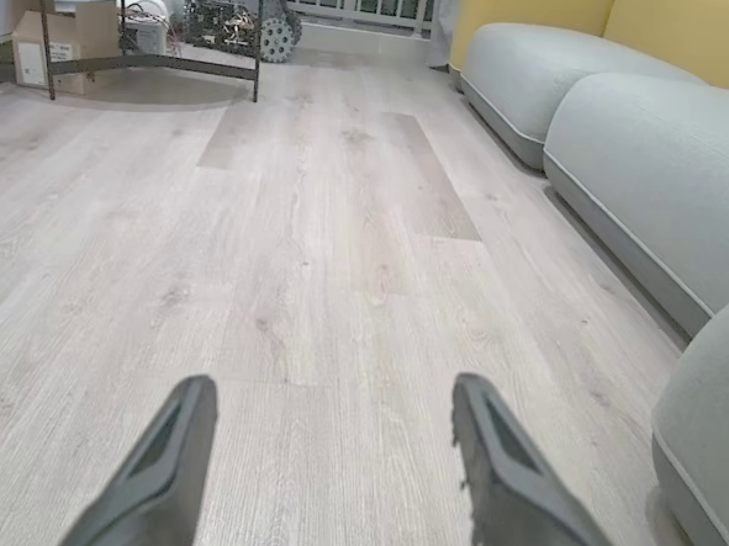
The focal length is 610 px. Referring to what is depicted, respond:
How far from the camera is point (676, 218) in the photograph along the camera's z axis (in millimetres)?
1188

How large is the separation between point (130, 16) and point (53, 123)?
1.137 metres

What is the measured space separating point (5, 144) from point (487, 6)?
2259 millimetres

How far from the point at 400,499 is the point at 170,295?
1.886 feet

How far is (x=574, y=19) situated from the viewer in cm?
295.3

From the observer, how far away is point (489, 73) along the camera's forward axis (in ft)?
8.403

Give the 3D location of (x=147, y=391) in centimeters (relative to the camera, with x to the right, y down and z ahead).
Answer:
(-30.8, 16.7, 83.2)

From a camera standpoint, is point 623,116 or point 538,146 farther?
point 538,146

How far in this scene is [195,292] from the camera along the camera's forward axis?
109.1 centimetres

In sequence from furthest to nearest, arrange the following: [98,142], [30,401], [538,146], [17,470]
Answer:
[538,146] > [98,142] > [30,401] > [17,470]

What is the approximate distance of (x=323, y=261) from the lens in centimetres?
127.4

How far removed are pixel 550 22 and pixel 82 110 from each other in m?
2.155

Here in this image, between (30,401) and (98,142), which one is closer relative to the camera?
(30,401)

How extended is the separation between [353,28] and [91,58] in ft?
7.073

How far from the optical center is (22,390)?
804mm

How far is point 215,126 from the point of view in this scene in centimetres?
205.3

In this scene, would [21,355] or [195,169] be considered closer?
[21,355]

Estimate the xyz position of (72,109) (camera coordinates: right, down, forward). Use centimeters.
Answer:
(-96.6, -54.0, 199.5)

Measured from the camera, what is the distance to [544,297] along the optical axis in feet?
4.165

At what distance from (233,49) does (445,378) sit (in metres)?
2.873

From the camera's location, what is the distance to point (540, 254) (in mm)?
1472

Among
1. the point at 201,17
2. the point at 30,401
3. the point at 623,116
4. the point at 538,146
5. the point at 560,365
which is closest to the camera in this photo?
the point at 30,401

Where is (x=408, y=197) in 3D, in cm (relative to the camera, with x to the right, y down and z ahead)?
(11.9, -20.8, 170.0)
